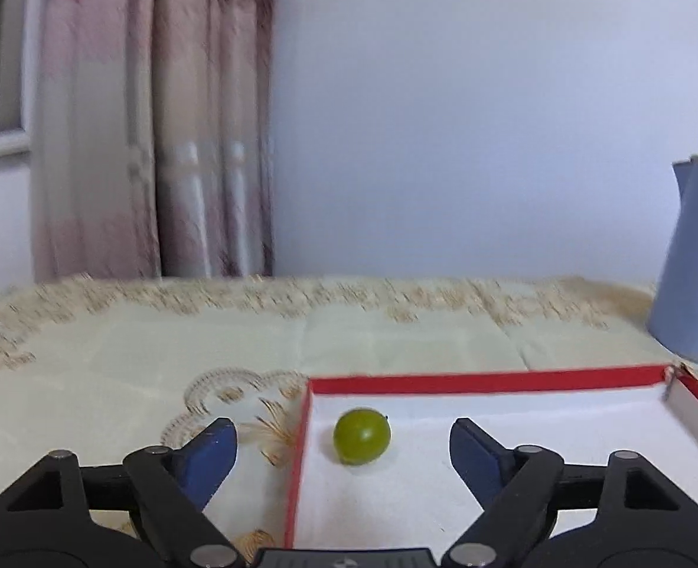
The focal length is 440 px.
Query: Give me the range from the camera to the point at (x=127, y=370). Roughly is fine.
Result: 0.35 meters.
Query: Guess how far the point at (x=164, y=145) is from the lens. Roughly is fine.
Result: 0.78 meters.
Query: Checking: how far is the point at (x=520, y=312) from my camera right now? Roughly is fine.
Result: 0.50 meters.
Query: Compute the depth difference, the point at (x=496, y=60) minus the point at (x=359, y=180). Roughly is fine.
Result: -0.20 meters.
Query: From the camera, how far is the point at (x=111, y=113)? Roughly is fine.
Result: 0.68 meters.
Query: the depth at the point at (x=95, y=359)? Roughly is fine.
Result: 0.37 meters.
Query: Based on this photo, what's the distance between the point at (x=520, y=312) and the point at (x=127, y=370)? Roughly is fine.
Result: 0.43 meters.
